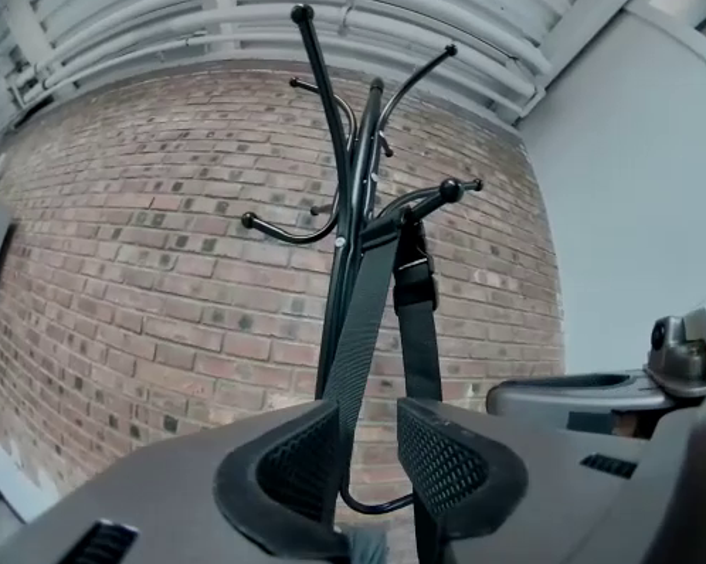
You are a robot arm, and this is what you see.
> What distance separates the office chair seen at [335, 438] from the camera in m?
I'd need a view that shows the office chair, and this one doesn't.
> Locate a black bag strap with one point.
[411, 269]
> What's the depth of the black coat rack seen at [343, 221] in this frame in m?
0.228m.
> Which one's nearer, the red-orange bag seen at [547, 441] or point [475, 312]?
This photo doesn't show any red-orange bag.
